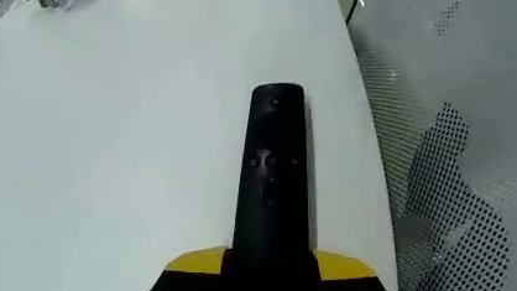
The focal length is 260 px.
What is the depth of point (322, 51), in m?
0.245
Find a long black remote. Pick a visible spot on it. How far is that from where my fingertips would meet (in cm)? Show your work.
Where the fingertips would meet: at (267, 222), depth ≈ 12.4 cm
Long black remote: at (271, 259), depth ≈ 10.8 cm
Ahead = object depth - fingertip depth = 10.8 - 12.4 = -1.6 cm
Right of the fingertips ≈ 0.2 cm
Down from the fingertips ≈ 1.2 cm
Distance = √(ahead² + right² + down²) = √((-1.6)² + 0.2² + 1.2²) = 2.0 cm
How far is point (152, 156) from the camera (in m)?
0.164
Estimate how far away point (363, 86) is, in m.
0.212
